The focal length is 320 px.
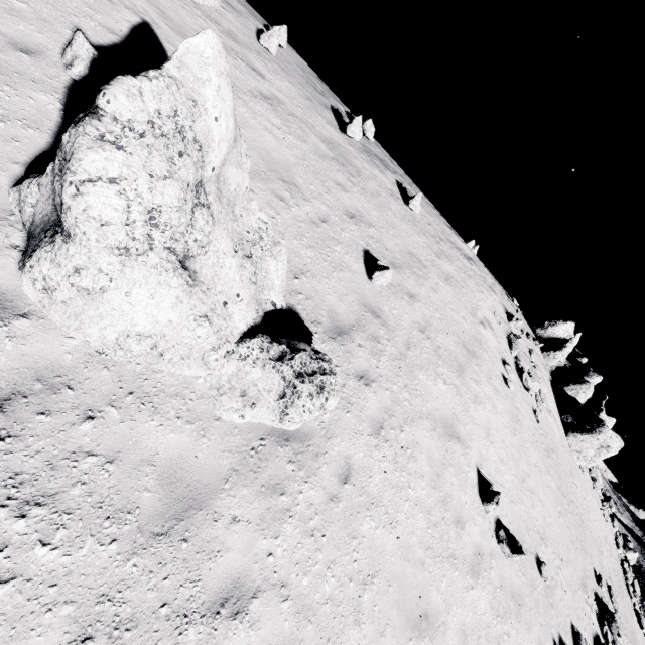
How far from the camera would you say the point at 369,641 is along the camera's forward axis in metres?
4.68

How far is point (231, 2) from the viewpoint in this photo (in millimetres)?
10984

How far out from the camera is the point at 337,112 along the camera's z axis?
13.3 metres

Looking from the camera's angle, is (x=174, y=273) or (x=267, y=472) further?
(x=267, y=472)

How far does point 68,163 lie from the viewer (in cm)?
298

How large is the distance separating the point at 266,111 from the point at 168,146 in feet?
22.2

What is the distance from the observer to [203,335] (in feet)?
13.5

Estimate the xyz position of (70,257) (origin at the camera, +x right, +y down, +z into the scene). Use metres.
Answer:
(-2.55, -0.66, 3.26)

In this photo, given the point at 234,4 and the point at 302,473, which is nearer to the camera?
the point at 302,473

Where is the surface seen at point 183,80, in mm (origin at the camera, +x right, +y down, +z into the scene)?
(-1494, -2613, 3477)

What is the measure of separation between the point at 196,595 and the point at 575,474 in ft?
74.4

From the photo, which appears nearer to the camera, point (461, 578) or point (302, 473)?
point (302, 473)

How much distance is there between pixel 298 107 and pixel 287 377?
968 centimetres

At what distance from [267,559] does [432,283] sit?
405 inches

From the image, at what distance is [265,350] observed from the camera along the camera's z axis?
4.83 m

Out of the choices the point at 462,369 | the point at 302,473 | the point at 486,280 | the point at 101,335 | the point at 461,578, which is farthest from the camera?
the point at 486,280

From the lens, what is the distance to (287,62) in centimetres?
1193

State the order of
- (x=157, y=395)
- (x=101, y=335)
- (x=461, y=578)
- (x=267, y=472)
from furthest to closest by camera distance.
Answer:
(x=461, y=578), (x=267, y=472), (x=157, y=395), (x=101, y=335)

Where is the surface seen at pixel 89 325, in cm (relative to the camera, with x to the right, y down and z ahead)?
(-266, 3, 368)

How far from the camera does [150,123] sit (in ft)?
10.4

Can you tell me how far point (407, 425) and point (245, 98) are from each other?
362 inches

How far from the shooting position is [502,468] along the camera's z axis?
1042 centimetres

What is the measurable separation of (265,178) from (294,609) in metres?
7.86
